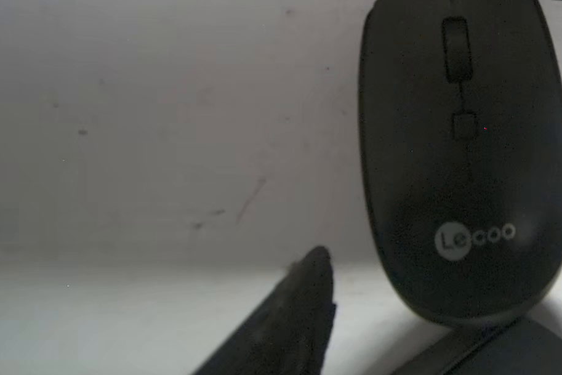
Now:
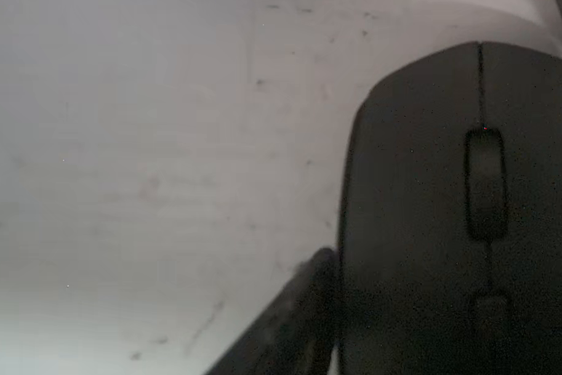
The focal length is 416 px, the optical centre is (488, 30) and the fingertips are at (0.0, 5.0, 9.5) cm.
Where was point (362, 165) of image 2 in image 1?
[372, 45]
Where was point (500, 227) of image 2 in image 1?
[468, 74]
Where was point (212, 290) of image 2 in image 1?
[257, 169]
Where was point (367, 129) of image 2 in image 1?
[373, 26]
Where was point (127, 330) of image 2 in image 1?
[190, 206]
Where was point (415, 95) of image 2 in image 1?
[405, 1]
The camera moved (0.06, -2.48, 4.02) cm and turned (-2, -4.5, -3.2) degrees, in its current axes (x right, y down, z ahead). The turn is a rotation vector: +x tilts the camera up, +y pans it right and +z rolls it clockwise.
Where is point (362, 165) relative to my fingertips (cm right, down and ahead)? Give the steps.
Match in image 1: (372, 45)
Lens distortion: small
Corrected for the turn = (372, 45) rotated by (2, 4.5, 3.2) degrees = (406, 25)
Parallax in y = 25 - 165 = -140 px
Pixels from centre = 25 - 30 = -5 px
Depth = (focal length × move down - pixels from centre × move ahead) / parallax = (416 × (-2.48) - (-5) × 4.02) / (-140) = (-1031.68 - (-20.1)) / (-140) = -1011.58 / (-140) = 7.2 cm
Right of the camera = (x - centre x) × depth / focal length = (362 - 488) × 7.2 / 416 = -2.2 cm
Down from the camera = (y - centre y) × depth / focal length = (165 - 30) × 7.2 / 416 = 2.3 cm
Offset = (right, down, depth) - fingertips = (-2.2, 2.3, 7.2) - (0.0, 5.0, 9.5) = (-2.2, -2.7, -2.3) cm
Between the fingers? no
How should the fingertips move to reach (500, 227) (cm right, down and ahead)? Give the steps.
Match in image 1: (468, 74)
Lens distortion: small
Corrected for the turn = (468, 74) rotated by (2, 4.5, 3.2) degrees = (499, 59)
Parallax in y = 59 - 227 = -168 px
Pixels from centre = 59 - 30 = 29 px
Depth = (focal length × move down - pixels from centre × move ahead) / parallax = (416 × (-2.48) - 29 × 4.02) / (-168) = (-1031.68 - 116.58) / (-168) = -1148.26 / (-168) = 6.8 cm
Right of the camera ≈ 0.2 cm
Down from the camera ≈ 3.0 cm
Offset = (right, down, depth) - fingertips = (0.2, 3.0, 6.8) - (0.0, 5.0, 9.5) = (0.2, -2.0, -2.7) cm
Between the fingers? no
